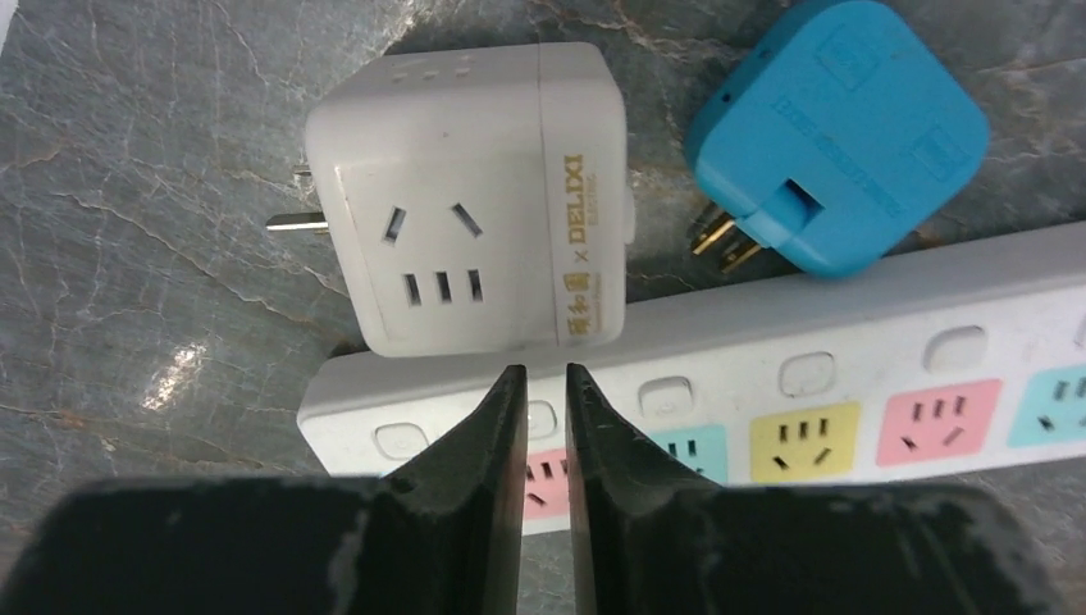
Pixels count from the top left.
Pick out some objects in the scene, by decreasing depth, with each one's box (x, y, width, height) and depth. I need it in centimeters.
- white power strip: [298, 223, 788, 311], 15.9 cm
- blue plug adapter: [685, 0, 304, 277], 13.5 cm
- white cube power adapter: [305, 44, 329, 312], 10.1 cm

